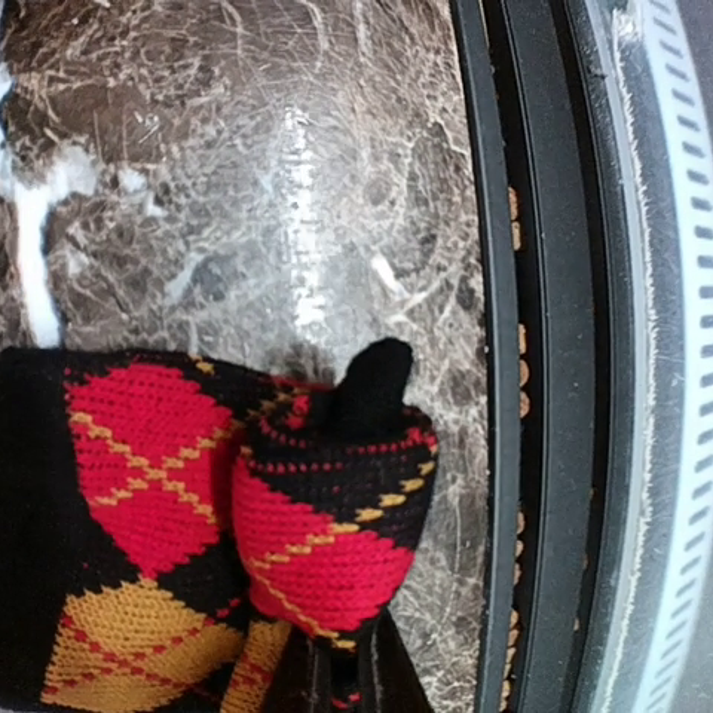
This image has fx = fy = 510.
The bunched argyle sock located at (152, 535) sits 0.04 m from the gripper's fingertips.
